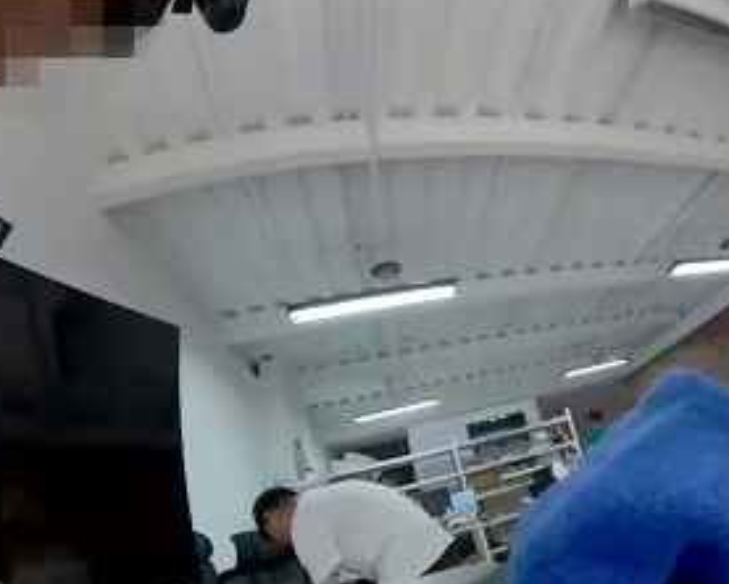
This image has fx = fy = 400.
### I want to know how far the point at (698, 361) is from the camera. Measure in cm. Roughly is fine. Spell it out.
four hundred six centimetres

### Is the point at (656, 498) or is the point at (582, 132) the farther one from the camera?
the point at (582, 132)

### dist the point at (393, 356) to the point at (582, 132)? Measure in cm. Roughly is fine. Spell it out.
three hundred fifteen centimetres

### Could you estimate how far the point at (298, 432) is from the camera? Measure in cm. Roughly is fine. Spell it out.
four hundred twenty-eight centimetres

### How far back from the lens is the point at (380, 327)? Measure in cm. Roughly is fine. Spell it out.
four hundred eight centimetres

### Estimate the real-world distance between the point at (698, 361) and the point at (217, 398). Measure in cm. Roughly is fine. Spell it out.
five hundred seventy-two centimetres

### Determine the distance from the point at (380, 327) to the point at (298, 432). Measure in cm. Roughly is fine. Spell it out.
one hundred forty-two centimetres

### Is the point at (393, 356) nearer the camera than the point at (217, 398), or is it the reverse?
the point at (217, 398)

